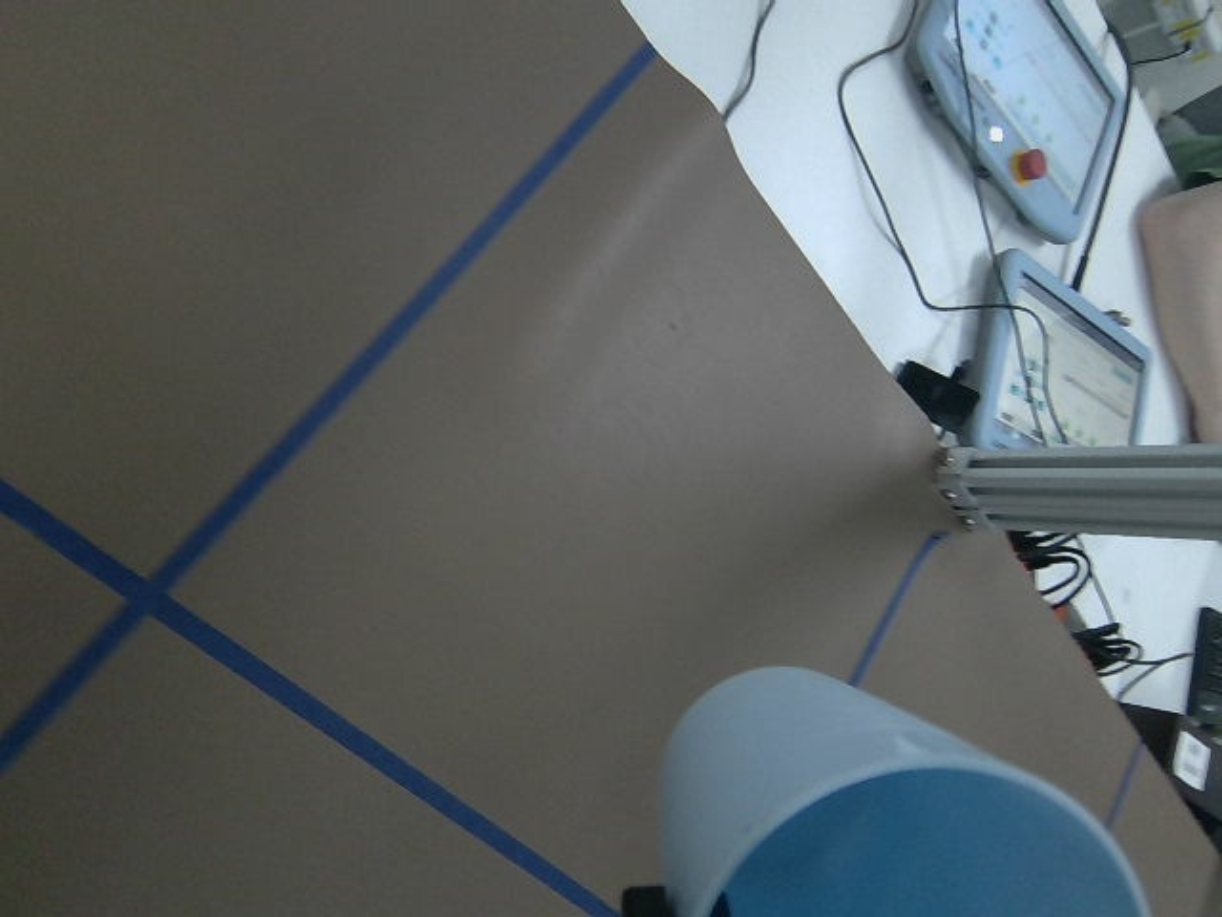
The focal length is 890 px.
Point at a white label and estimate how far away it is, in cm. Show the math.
Position in the image: (1190, 765)
Edges: (1186, 783), (1196, 738)
Apparent span = sqrt((1196 - 1186)^2 + (783 - 738)^2) = 46 px
True span ≈ 4.2 cm
Distance = focal length * true span / apparent span = 890 * 4.2 / 46 = 81.3 cm
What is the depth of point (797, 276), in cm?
56.3
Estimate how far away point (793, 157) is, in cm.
71.5
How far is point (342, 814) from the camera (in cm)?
40.1
